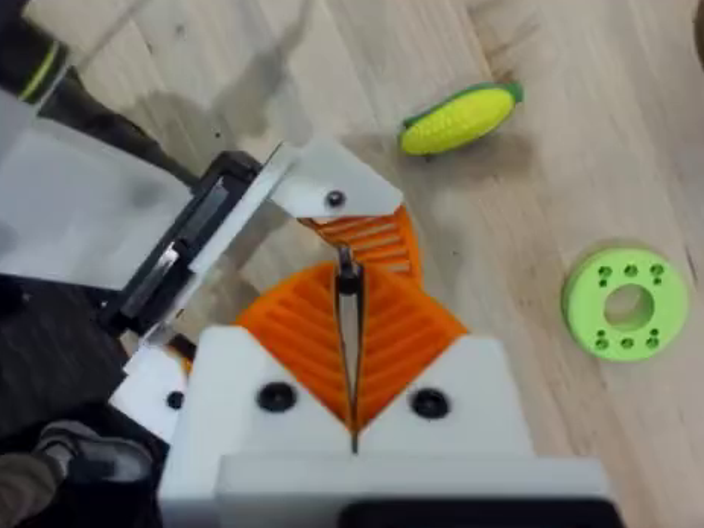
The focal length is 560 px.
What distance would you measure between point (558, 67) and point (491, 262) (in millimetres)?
155

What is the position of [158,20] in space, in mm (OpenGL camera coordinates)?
(-147, 185, -416)

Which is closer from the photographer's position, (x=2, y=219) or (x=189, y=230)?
(x=2, y=219)

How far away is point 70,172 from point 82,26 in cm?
29.2

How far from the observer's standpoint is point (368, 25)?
0.415 metres

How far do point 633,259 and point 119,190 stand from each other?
37.0cm

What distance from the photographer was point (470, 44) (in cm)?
41.6

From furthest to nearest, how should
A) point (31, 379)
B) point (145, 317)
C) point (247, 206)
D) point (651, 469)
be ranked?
point (31, 379) → point (651, 469) → point (145, 317) → point (247, 206)

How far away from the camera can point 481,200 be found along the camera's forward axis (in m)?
0.437

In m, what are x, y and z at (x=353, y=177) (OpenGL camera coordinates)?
(0.001, 0.040, -0.258)

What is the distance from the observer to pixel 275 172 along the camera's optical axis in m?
0.246

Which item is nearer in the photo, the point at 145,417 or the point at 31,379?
the point at 145,417

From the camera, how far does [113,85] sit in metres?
0.427

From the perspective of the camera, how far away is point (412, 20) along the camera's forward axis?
0.414 m

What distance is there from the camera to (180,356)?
0.281m

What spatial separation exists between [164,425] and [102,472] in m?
1.290

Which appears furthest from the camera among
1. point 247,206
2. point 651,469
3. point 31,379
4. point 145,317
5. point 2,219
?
point 31,379

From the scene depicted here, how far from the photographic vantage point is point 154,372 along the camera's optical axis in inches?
10.88

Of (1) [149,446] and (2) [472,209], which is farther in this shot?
(1) [149,446]

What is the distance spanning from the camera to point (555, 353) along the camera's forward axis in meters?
0.459

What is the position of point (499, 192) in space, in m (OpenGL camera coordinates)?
(0.115, 0.056, -0.436)

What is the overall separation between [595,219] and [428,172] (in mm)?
136

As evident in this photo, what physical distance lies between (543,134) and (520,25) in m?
0.082
